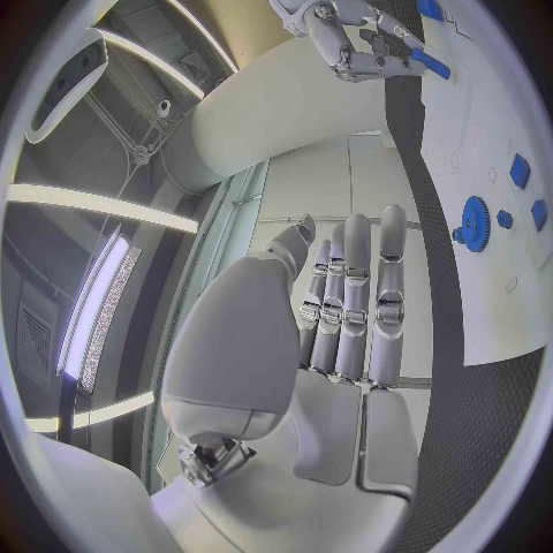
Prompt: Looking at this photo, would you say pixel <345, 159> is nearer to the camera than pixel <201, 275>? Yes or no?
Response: Yes

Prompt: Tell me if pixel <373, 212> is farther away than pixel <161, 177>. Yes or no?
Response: No

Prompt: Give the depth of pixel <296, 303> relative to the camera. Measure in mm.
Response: 998 millimetres

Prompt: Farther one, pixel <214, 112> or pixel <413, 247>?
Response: Pixel <214, 112>

